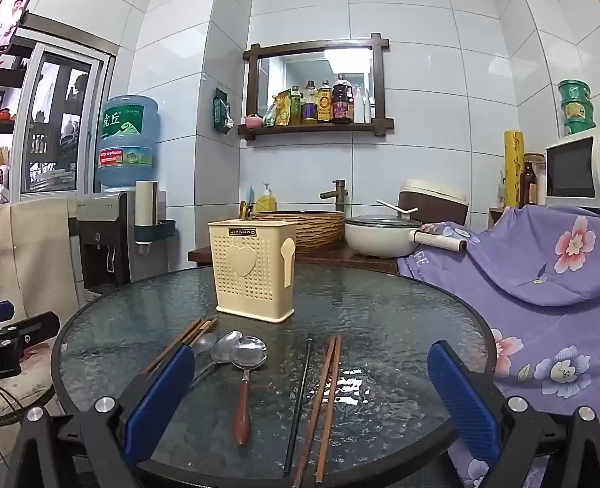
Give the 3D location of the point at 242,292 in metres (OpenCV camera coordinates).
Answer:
(-0.096, 0.079, 0.472)

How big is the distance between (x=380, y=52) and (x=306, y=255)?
3.600 ft

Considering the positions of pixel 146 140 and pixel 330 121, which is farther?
pixel 330 121

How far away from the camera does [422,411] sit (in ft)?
0.750

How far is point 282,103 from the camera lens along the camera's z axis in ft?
4.322

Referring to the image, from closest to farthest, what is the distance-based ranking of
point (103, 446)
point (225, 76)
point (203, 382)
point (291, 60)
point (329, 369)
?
point (103, 446), point (203, 382), point (329, 369), point (225, 76), point (291, 60)

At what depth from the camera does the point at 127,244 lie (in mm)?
968

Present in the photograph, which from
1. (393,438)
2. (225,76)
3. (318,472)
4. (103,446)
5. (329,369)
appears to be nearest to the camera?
(103,446)

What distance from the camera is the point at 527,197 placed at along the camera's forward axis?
33.99 inches

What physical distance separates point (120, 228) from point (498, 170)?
1.694 meters

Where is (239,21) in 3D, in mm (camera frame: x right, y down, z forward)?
(-353, -1269, 1267)

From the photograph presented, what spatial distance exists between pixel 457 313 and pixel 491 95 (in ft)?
4.255

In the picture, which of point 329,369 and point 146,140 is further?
point 146,140

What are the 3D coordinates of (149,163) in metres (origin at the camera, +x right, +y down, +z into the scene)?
(-0.649, -0.355, 1.100)

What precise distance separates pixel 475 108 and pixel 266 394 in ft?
4.998

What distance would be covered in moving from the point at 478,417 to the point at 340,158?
139.6 cm

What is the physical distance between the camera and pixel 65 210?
3.110 feet

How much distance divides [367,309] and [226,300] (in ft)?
0.835

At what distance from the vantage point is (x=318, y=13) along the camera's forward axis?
1268mm

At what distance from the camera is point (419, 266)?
0.884 meters

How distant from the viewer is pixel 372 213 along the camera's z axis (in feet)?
4.470

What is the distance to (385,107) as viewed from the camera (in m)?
1.273

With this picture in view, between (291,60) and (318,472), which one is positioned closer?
(318,472)
